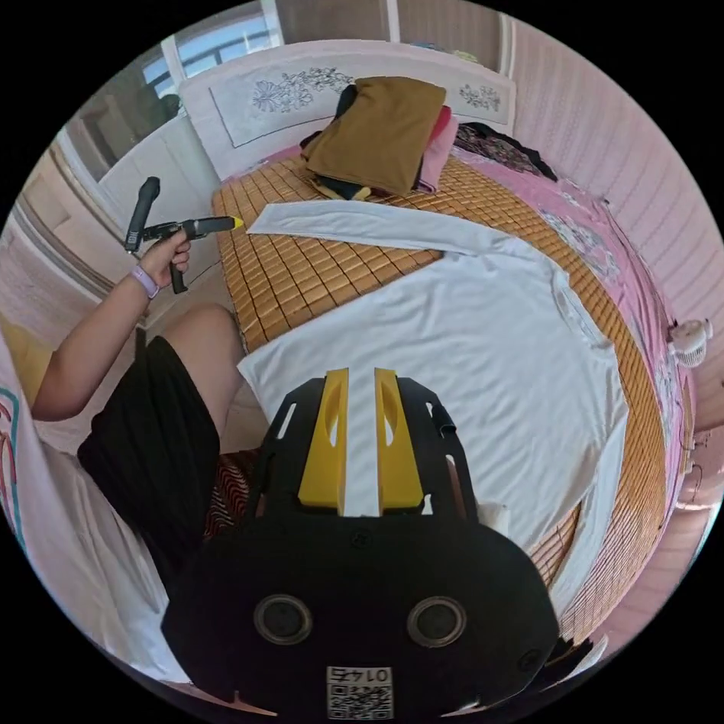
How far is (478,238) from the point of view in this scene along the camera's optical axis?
372 mm

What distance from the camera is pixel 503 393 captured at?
0.270 meters

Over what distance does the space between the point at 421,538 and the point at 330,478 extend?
0.033 meters

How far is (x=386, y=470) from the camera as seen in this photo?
65mm

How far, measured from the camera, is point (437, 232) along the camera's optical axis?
37.5 cm

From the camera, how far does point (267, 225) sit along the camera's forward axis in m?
0.413

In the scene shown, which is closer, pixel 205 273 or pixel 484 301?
pixel 484 301

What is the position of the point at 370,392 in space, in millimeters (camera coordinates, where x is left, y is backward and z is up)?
(-11, -282, -41)

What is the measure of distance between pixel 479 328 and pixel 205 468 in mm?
474

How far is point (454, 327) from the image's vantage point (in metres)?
0.305

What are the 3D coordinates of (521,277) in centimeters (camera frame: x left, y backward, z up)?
(-31.7, -33.7, 17.0)

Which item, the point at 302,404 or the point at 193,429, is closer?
the point at 302,404

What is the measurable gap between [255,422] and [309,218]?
2.669ft

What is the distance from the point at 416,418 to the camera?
0.084m

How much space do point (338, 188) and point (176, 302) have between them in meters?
1.339

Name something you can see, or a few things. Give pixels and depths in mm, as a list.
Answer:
- white shirt (468, 333): 302 mm
- bamboo mat (315, 264): 358 mm
- bare knee (201, 333): 290 mm

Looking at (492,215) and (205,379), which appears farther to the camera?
(492,215)

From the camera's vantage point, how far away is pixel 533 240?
37.8 cm
